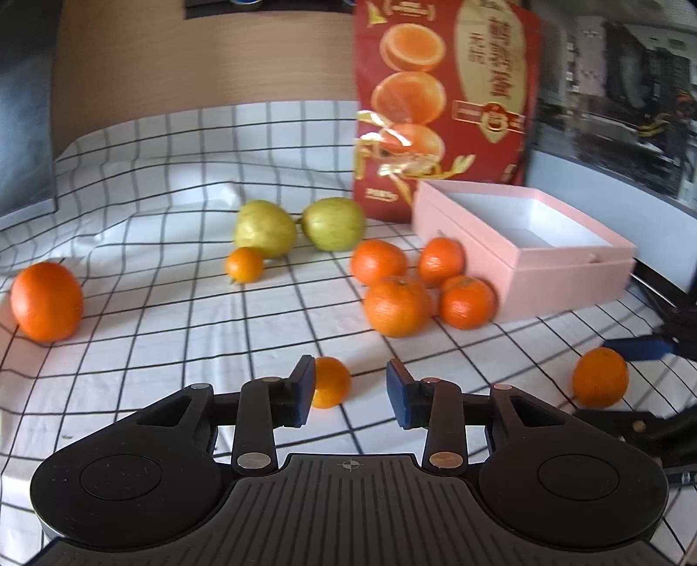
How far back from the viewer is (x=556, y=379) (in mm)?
191

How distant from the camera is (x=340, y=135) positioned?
0.429 meters

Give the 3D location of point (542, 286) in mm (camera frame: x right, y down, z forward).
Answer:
(158, -1, 234)

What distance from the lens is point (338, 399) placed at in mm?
174

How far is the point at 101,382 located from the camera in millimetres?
173

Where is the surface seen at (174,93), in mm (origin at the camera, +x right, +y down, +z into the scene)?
(-233, -260, 332)

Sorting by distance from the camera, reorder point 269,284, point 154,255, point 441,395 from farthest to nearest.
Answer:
point 154,255, point 269,284, point 441,395

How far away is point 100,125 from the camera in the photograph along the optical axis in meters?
0.310

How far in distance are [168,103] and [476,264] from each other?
424mm

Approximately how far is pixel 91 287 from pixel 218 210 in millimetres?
172

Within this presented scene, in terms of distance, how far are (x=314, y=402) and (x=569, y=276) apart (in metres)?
0.231

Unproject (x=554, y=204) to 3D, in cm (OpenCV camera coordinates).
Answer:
(28.2, -11.4, 37.3)

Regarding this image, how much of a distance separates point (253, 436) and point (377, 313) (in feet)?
0.509

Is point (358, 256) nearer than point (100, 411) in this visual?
No

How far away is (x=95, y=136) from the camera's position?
308 millimetres

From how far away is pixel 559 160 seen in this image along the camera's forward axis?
0.374 m

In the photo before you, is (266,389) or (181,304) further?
(181,304)

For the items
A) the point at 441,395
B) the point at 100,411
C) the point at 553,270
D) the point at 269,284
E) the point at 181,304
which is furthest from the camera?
the point at 269,284

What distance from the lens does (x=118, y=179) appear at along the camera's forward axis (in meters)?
0.319

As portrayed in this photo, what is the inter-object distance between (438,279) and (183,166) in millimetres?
320

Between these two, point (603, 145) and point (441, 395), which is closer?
point (441, 395)

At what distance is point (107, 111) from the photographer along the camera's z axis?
0.305 meters
